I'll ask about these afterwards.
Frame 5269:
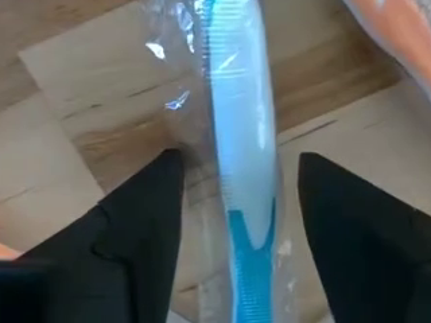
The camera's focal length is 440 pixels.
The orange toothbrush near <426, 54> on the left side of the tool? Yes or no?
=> No
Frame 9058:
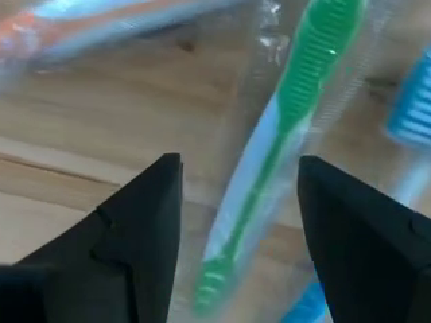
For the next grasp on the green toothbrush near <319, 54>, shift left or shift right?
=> right
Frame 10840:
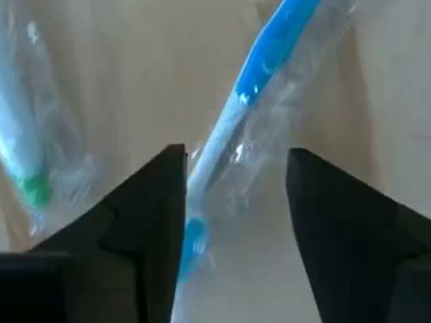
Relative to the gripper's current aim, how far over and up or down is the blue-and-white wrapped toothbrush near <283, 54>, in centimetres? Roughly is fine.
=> 2 to the right, 2 up
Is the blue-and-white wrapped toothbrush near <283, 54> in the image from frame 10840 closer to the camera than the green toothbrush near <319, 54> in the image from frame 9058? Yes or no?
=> No
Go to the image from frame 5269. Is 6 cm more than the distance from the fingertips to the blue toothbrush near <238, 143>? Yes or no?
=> Yes
